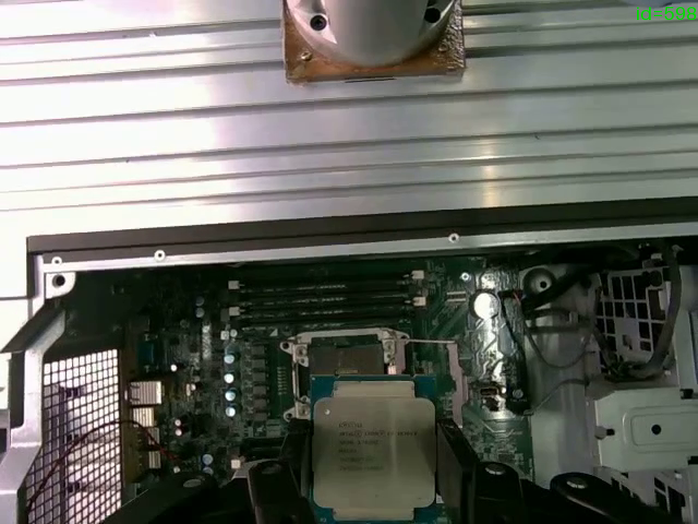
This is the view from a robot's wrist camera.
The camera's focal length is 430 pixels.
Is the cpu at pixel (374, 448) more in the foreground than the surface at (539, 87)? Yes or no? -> Yes.
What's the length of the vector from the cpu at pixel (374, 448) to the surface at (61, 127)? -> Roughly 39.5 cm.
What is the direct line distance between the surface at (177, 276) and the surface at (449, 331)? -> Roughly 22.4 cm.
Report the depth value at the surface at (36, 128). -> Roughly 37.7 cm.
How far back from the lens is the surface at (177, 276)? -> Roughly 34.9 cm.
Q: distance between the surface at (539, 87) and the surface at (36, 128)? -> Roughly 44.8 cm.
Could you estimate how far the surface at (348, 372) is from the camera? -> Roughly 33.9 cm.
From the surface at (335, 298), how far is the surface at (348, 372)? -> Roughly 5.9 cm.
